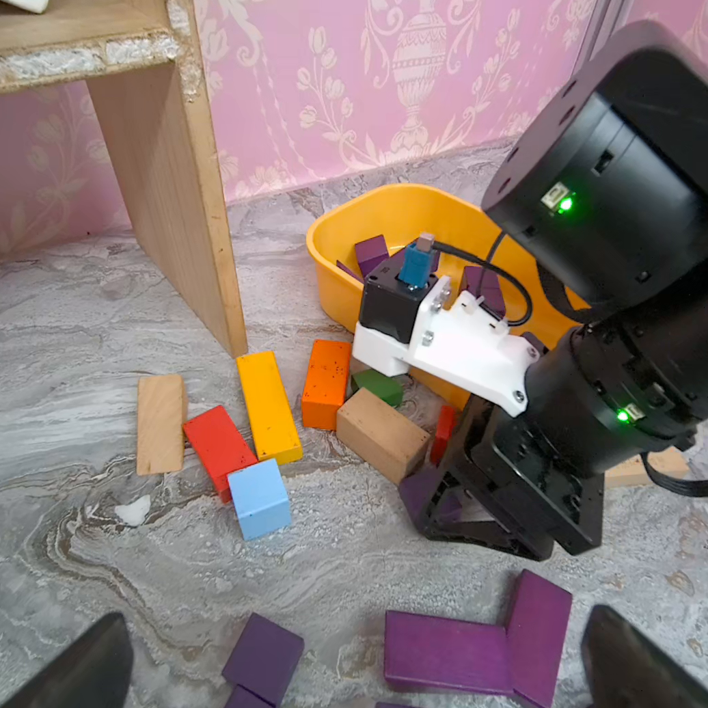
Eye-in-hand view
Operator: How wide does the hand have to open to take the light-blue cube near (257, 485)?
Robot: Looks like 0.030m.
